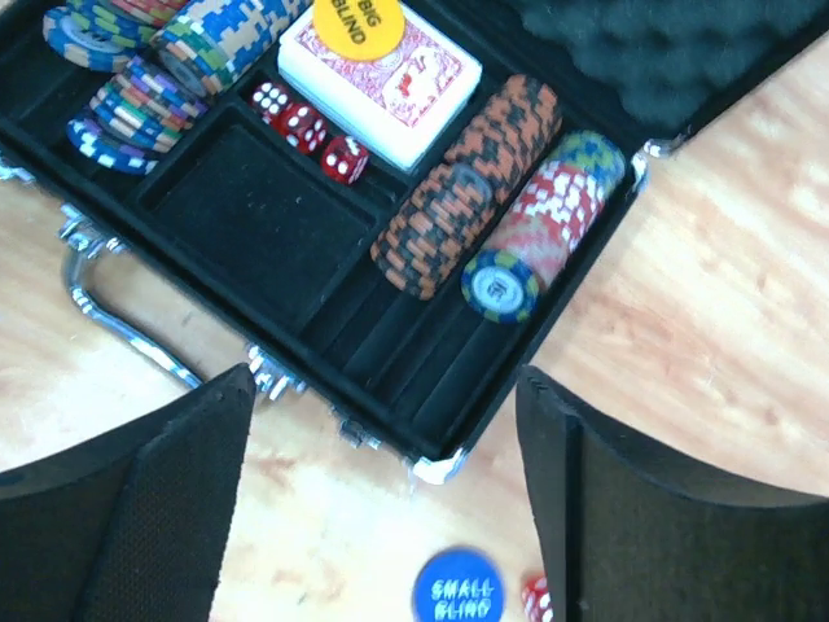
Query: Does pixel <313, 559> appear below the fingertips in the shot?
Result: Yes.
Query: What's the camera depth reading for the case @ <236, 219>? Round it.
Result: 29cm or so.
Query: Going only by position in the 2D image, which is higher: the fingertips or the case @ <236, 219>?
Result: In the 2D image, the case @ <236, 219> appears higher than the fingertips.
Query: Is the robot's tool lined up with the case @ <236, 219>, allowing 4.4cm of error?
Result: No.
